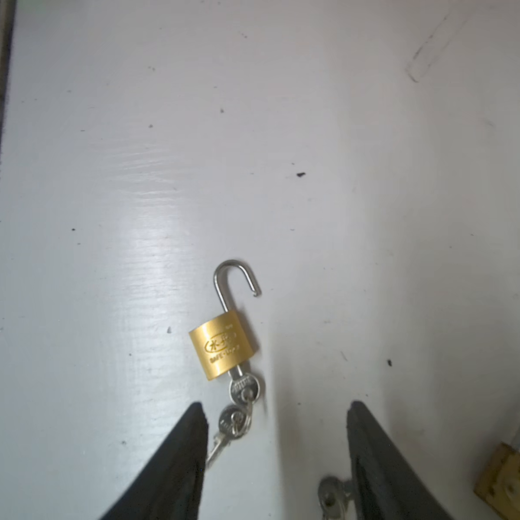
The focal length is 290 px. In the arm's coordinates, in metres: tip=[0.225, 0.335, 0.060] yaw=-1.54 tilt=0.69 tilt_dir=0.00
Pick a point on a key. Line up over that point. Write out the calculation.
Key: at (234, 419)
Going straight down, the gripper lands at: (272, 385)
Error right in the image ≈ -0.018 m
Error up in the image ≈ -0.014 m
Image right, in the arm's axes = (cos(yaw), sin(yaw)) = (cos(-1.54), sin(-1.54)) = (0.031, -1.000)
Image up, in the arm's axes = (-sin(yaw), cos(yaw)) = (1.000, 0.031)
Move = error right × image right + error up × image up = -0.018 × (0.031, -1.000) + (-0.014) × (1.000, 0.031) = (-0.015, 0.018) m
Target = tip + move = (0.225, 0.335) + (-0.015, 0.018) = (0.210, 0.353) m
Length of the move = √((-0.015)² + 0.018²) = 0.023 m
Already lined up (within 0.02 m)? 0.023 ≥ 0.02, so no
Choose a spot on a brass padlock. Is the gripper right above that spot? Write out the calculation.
Brass padlock: at (517, 490)
Going straight down, the gripper lands at: (272, 385)
Error right in the image ≈ 0.107 m
Error up in the image ≈ -0.040 m
Image right, in the arm's axes = (cos(yaw), sin(yaw)) = (cos(-1.54), sin(-1.54)) = (0.031, -1.000)
Image up, in the arm's axes = (-sin(yaw), cos(yaw)) = (1.000, 0.031)
Move = error right × image right + error up × image up = 0.107 × (0.031, -1.000) + (-0.040) × (1.000, 0.031) = (-0.037, -0.108) m
Target = tip + move = (0.225, 0.335) + (-0.037, -0.108) = (0.188, 0.227) m
Length of the move = √((-0.037)² + (-0.108)²) = 0.114 m
Lined up (within 0.02 m)? 0.114 ≥ 0.02, so no
